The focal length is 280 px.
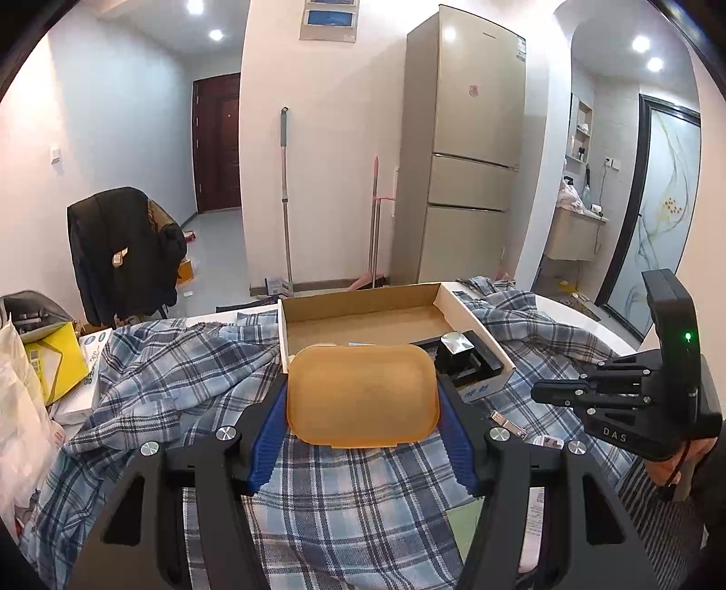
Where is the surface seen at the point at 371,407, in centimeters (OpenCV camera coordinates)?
(0.3, 3.9, 10.2)

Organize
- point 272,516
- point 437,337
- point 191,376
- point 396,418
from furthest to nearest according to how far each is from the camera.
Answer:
point 437,337, point 191,376, point 272,516, point 396,418

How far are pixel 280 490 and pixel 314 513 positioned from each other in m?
0.035

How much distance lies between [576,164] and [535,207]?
1098 millimetres

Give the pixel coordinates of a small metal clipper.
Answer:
(507, 422)

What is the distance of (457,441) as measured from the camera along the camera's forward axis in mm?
80

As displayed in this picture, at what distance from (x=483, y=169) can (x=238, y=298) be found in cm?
165.4

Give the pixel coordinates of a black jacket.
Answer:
(122, 245)

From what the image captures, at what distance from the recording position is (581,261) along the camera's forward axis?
2.069 metres

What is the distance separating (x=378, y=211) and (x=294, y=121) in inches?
28.10

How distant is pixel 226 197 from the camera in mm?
3588

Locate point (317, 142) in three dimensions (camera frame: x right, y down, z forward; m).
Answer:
(-0.254, -0.919, 1.360)

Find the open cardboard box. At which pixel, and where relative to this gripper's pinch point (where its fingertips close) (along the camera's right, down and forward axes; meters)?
(358, 295), offset (-0.006, -0.049, 0.246)

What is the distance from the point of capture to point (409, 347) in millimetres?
113

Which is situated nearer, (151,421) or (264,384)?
(151,421)

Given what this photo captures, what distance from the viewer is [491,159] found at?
113.0 cm

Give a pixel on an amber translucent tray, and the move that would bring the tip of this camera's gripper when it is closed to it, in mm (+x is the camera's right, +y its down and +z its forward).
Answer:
(363, 386), offset (0, -4, -26)

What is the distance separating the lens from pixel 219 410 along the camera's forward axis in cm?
24.1

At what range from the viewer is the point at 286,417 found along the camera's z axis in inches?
3.97

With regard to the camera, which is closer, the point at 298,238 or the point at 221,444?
the point at 221,444

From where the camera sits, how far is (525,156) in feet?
4.357
